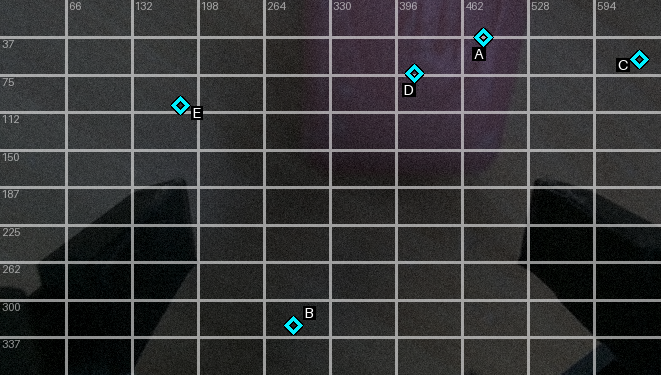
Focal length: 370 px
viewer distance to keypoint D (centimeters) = 7.6
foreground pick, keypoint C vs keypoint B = keypoint C
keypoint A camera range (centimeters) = 7.4
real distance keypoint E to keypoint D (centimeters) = 6.7
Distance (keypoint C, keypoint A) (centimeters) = 6.5
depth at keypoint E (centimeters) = 10.5
